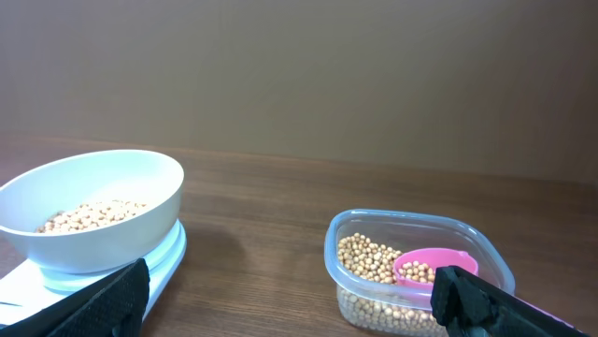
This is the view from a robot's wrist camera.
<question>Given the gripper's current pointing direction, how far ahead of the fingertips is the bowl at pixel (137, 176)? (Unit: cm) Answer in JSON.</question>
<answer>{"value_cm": 26.6}</answer>
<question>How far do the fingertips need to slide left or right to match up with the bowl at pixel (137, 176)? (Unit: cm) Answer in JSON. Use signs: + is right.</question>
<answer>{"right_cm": -20.0}</answer>
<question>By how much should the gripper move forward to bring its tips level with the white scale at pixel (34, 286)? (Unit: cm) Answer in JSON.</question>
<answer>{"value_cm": 13.8}</answer>
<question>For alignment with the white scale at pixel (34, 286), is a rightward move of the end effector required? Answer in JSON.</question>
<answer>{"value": false}</answer>
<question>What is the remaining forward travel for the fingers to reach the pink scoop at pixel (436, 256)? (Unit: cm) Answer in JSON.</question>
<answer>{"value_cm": 17.4}</answer>
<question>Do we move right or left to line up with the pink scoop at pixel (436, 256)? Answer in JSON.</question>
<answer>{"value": "right"}</answer>
